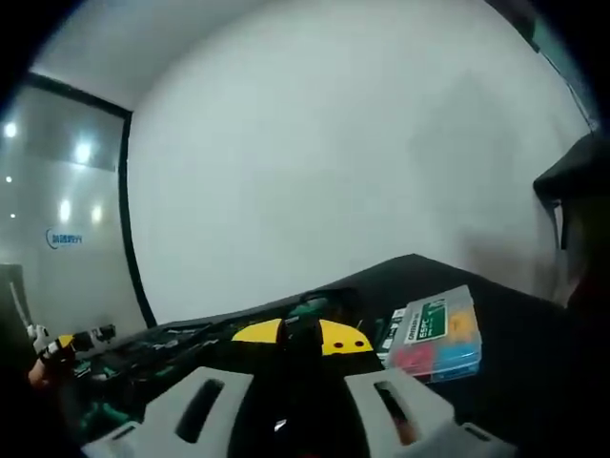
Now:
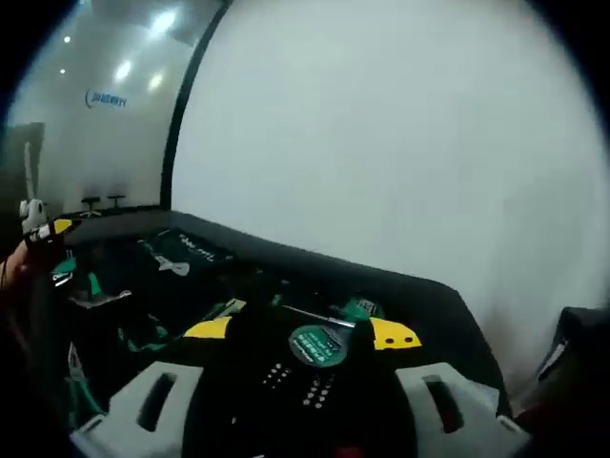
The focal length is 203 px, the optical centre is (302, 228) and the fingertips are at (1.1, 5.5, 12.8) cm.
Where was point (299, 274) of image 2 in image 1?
[263, 312]
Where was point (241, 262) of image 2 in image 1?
[216, 325]
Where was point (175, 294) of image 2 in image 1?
[170, 355]
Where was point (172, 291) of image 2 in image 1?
[168, 354]
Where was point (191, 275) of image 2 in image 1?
[180, 344]
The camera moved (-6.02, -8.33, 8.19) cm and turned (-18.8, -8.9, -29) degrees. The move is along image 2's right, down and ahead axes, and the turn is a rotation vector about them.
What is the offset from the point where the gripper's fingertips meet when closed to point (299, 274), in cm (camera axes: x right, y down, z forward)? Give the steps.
Same point in image 1: (263, 312)
Lens distortion: too large to triangulate
Estimated depth ≈ 36.4 cm
Right of the camera ≈ -0.5 cm
Down from the camera ≈ 8.5 cm
Offset = (right, down, depth) − fingertips = (-0.5, 8.5, 36.4) − (1.1, 5.5, 12.8) = (-1.6, 3.0, 23.6) cm
Between the fingers? no
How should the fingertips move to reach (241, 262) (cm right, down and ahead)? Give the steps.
Same point in image 1: (216, 325)
Lens distortion: too large to triangulate
Estimated depth ≈ 35.7 cm
Right of the camera ≈ -11.2 cm
Down from the camera ≈ 6.4 cm
Offset = (right, down, depth) − fingertips = (-11.2, 6.4, 35.7) − (1.1, 5.5, 12.8) = (-12.3, 0.9, 22.9) cm
Between the fingers? no
